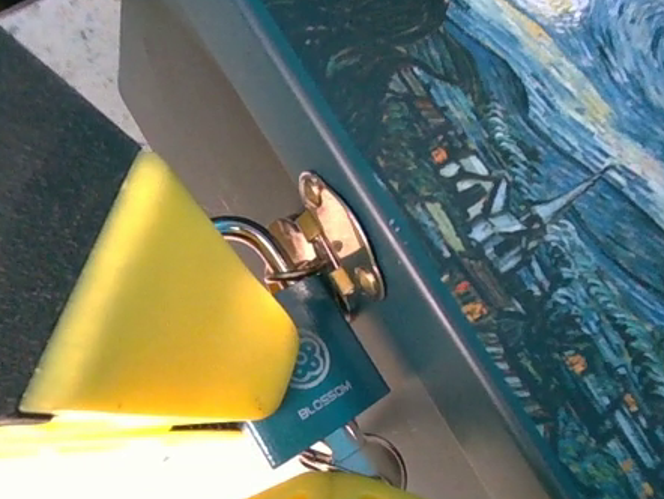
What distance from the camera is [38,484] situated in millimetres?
186

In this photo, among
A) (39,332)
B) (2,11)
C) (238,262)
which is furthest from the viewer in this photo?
(2,11)

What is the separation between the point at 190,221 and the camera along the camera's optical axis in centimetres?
7.7

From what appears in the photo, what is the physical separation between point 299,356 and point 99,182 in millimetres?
41

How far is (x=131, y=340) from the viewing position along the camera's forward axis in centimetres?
6.8

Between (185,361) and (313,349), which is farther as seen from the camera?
(313,349)

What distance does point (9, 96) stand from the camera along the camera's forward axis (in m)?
0.071

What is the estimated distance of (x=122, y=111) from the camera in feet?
0.691

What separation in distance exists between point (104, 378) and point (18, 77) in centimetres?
3.8

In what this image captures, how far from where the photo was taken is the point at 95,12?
0.718ft

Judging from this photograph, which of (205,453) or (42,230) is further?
(205,453)

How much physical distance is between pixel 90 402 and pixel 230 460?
0.135 metres

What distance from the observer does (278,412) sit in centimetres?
8.9

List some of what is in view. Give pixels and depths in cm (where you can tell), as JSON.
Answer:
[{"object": "padlock", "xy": [323, 368], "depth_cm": 9.5}, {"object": "hasp", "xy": [331, 241]}, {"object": "key", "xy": [352, 445]}, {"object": "swirl-painted dark blue box", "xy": [594, 188]}]

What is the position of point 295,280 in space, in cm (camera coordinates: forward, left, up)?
(10.0, 0.6, -0.5)

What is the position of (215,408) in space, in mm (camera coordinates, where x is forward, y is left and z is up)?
(78, 16, -21)

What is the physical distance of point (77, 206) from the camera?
6.9cm

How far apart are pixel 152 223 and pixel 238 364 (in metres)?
0.023
